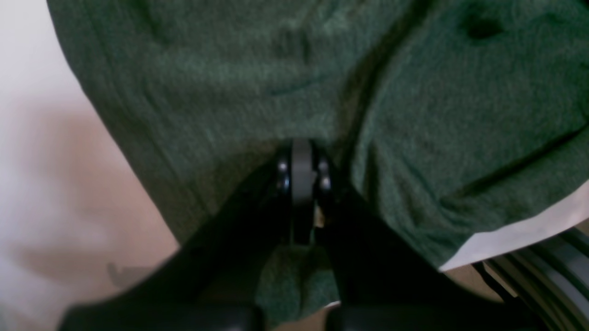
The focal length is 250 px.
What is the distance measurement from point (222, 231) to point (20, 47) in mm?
114

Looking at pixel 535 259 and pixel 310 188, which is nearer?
pixel 310 188

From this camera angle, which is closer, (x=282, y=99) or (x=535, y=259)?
(x=282, y=99)

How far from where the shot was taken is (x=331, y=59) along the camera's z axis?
10.5cm

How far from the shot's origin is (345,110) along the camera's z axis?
0.12 m

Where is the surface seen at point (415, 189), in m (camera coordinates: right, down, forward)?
(0.056, 0.010, 0.121)

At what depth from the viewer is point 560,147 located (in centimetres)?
11.9

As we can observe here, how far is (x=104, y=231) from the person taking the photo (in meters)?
0.13

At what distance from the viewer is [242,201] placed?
83 mm

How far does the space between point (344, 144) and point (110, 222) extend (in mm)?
122

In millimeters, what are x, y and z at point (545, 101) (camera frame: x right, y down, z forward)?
(113, -31, 113)

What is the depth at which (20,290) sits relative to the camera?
0.466 ft

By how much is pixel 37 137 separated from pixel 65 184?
0.077ft

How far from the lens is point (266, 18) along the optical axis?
0.324 feet

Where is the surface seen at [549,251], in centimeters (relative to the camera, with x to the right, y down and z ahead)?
(20.6, 6.8, 20.2)

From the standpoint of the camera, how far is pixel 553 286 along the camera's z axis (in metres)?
0.19

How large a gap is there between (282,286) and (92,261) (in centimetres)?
10.4

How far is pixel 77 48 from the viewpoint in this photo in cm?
9.8

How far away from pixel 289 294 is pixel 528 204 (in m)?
0.12

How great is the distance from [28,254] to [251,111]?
0.15 meters
